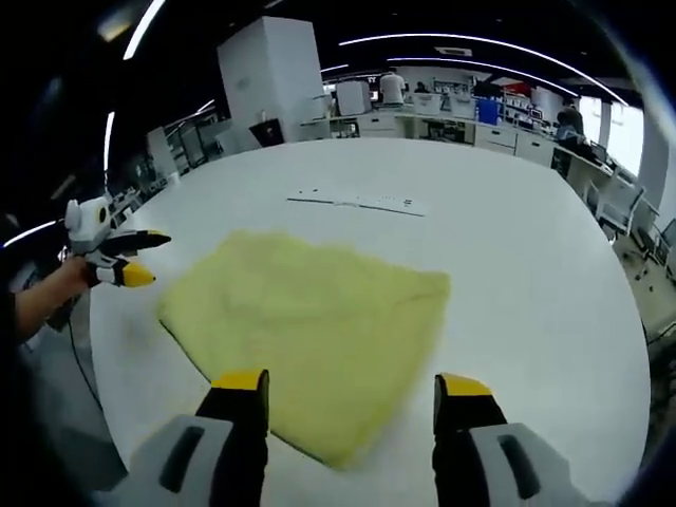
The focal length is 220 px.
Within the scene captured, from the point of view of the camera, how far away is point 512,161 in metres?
0.542

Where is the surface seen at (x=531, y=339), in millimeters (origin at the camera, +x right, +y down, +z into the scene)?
(182, 68, 158)

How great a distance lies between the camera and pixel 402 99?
3127 millimetres

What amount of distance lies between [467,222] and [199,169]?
1.748 metres

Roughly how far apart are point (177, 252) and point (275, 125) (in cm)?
241.6

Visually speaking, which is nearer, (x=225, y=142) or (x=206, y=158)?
(x=225, y=142)

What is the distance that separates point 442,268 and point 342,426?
0.197 m

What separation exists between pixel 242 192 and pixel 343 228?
39.9cm

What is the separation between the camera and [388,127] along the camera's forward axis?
180.4 cm

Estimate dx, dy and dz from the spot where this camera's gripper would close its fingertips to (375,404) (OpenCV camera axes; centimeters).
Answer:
(1.0, 4.8, 2.3)

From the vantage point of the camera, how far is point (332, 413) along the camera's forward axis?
149 millimetres

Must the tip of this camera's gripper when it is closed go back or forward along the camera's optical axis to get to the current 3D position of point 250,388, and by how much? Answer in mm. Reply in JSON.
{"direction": "back", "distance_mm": 46}

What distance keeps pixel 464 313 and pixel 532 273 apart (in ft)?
0.426

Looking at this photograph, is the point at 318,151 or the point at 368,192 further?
the point at 318,151

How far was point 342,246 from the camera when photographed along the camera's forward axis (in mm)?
297

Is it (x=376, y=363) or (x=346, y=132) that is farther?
(x=346, y=132)

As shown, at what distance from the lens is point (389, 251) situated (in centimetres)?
27.8

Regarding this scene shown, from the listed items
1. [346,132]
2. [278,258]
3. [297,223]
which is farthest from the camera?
[346,132]

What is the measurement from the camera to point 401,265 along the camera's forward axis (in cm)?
25.7

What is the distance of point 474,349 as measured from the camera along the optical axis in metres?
0.169

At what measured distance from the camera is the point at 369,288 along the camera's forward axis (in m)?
0.234

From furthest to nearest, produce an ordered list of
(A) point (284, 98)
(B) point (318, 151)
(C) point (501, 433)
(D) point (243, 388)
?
(A) point (284, 98) → (B) point (318, 151) → (D) point (243, 388) → (C) point (501, 433)

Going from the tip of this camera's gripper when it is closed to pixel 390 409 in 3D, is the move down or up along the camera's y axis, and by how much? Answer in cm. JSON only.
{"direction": "down", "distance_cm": 5.1}

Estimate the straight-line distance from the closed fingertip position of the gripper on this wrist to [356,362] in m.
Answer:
0.055

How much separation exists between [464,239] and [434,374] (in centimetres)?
19.6

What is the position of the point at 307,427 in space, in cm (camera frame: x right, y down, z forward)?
(-3.2, 12.2, 14.2)

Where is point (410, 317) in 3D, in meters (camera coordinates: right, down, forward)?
(0.058, 0.043, 0.200)
